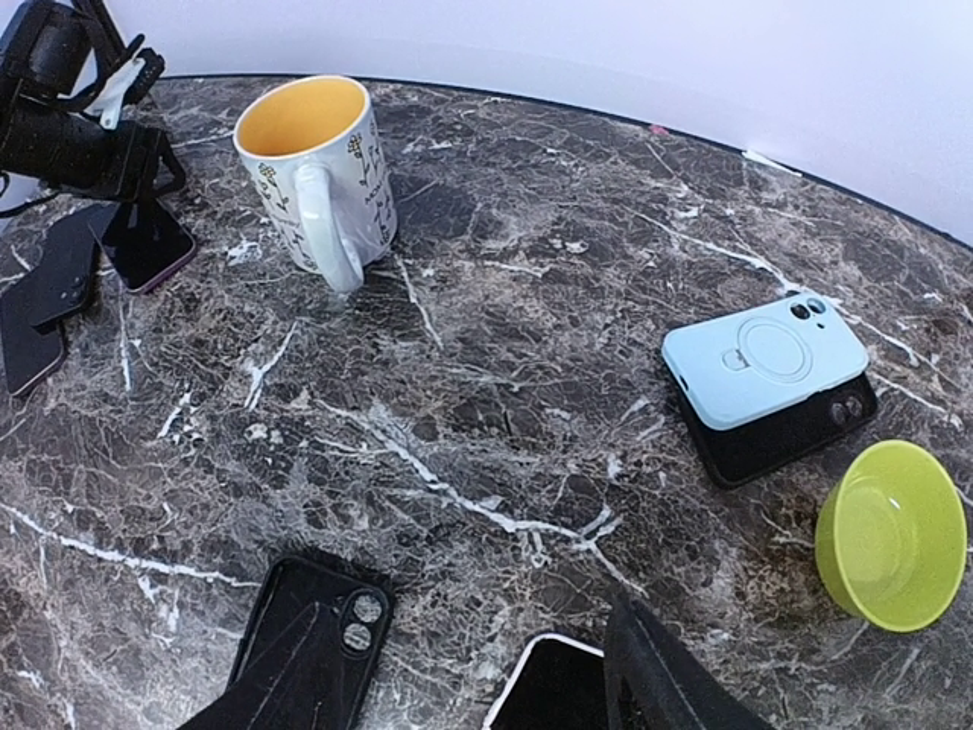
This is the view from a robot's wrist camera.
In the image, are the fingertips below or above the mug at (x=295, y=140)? below
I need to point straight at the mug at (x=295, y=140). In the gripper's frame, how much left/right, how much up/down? left 12.4 cm, up 8.8 cm
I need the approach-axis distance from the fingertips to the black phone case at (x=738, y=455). 17.1 cm
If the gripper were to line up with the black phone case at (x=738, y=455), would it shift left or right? right
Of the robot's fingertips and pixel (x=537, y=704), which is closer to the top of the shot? the robot's fingertips
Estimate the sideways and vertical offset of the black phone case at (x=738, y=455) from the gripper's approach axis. right 15.9 cm, down 8.3 cm
